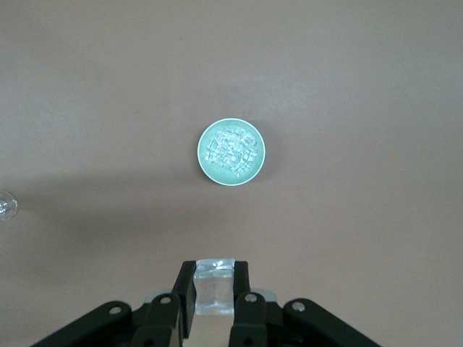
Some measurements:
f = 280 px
Question: Am I right that the bowl is wider than 2 inches?
(A) No
(B) Yes
Answer: (B) Yes

Question: Can you tell how far the bowl is from the camera?
(A) 8 inches
(B) 4 inches
(C) 13 inches
(D) 23 inches
Answer: (D) 23 inches

